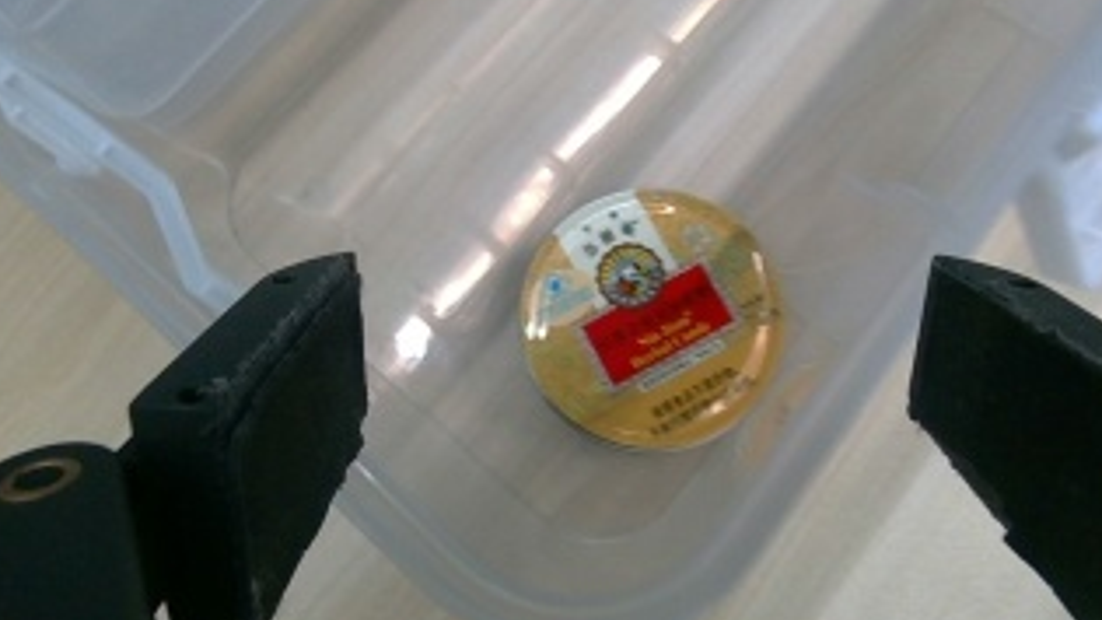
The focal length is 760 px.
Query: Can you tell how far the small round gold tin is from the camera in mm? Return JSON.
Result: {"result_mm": 199}
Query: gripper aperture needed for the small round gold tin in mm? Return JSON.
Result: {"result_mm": 68}
